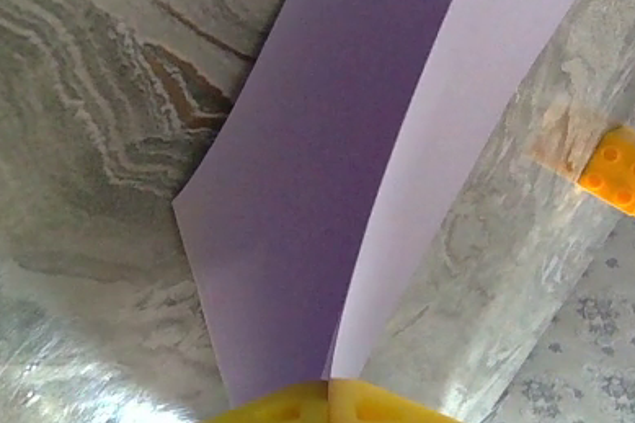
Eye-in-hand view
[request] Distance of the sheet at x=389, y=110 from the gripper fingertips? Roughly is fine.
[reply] 5 cm.
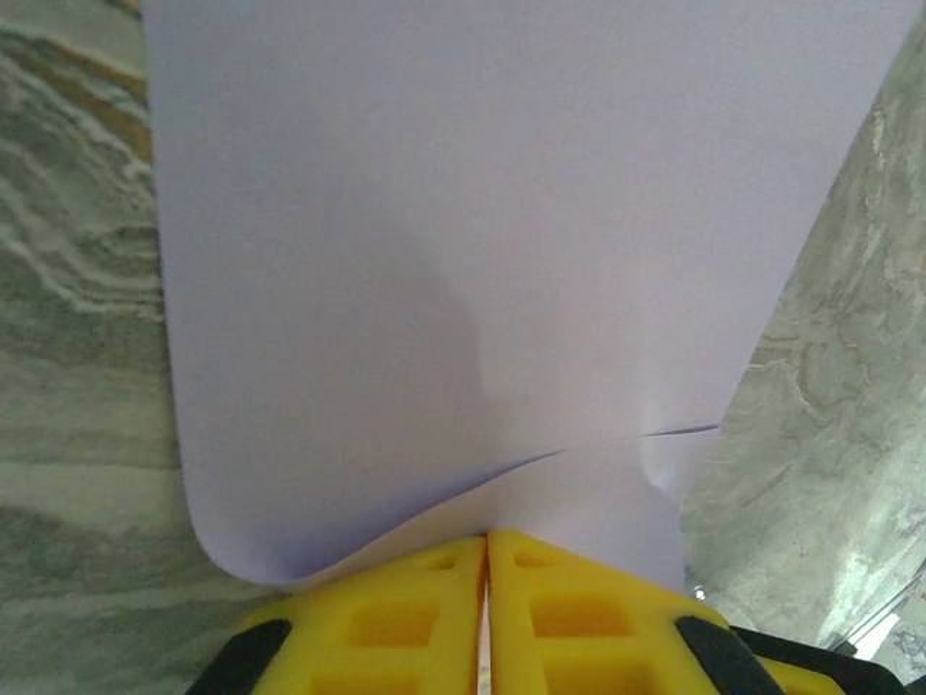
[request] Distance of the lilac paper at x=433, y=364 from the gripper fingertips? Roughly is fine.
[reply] 4 cm.
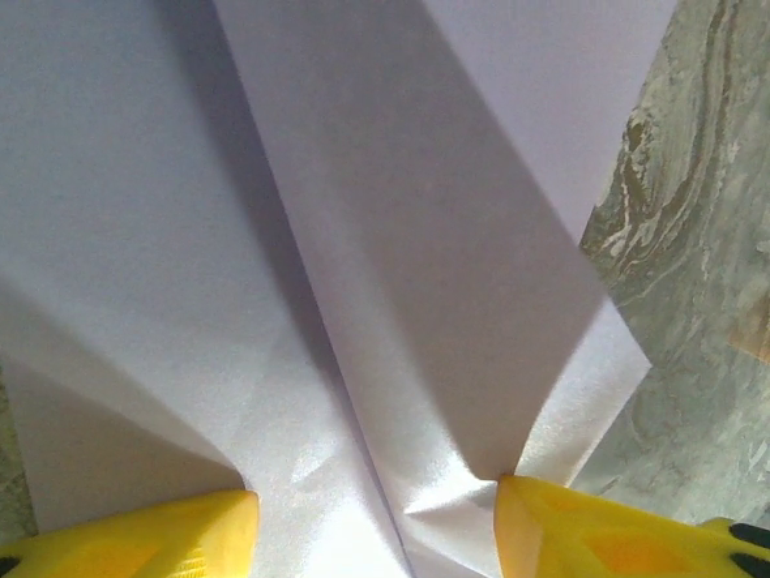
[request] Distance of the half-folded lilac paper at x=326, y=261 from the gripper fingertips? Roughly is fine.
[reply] 5 cm.
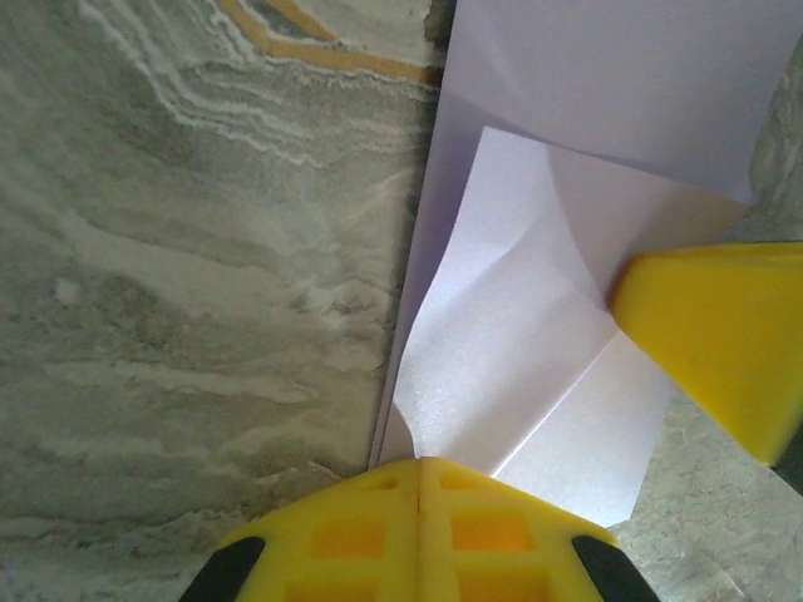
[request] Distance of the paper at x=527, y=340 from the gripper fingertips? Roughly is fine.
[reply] 4 cm.
